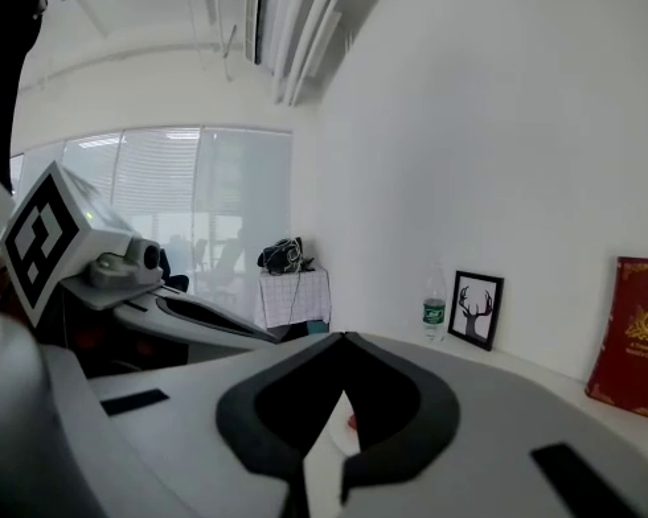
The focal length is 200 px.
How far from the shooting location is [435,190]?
1.888ft

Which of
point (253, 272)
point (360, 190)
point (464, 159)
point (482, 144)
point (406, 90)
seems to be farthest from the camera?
point (253, 272)

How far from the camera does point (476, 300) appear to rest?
0.453 meters

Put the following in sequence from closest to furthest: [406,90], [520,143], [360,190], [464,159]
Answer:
[520,143] < [464,159] < [406,90] < [360,190]

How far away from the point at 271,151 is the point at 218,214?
0.949 m

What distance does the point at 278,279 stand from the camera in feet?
5.803

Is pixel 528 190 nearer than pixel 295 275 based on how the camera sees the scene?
Yes

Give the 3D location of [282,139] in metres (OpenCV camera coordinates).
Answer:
(-0.530, -1.423, 2.149)

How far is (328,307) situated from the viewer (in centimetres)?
191.4

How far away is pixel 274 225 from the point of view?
2260 millimetres

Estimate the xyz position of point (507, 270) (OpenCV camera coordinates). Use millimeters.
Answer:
(439, 38, 371)

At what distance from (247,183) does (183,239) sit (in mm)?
963

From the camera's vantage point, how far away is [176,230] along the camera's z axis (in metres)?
1.971

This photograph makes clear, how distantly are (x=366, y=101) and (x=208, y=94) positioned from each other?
2.110m

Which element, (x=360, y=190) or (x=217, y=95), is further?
(x=217, y=95)

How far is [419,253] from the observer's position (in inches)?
26.97

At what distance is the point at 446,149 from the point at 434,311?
0.497 m

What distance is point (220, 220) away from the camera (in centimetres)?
209.3

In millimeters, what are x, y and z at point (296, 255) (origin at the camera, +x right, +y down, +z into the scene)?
(-256, -30, 1883)

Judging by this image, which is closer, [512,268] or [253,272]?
[512,268]

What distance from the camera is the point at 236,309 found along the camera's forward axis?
2275mm

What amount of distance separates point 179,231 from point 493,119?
262.6 cm

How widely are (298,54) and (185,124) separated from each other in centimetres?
147.4
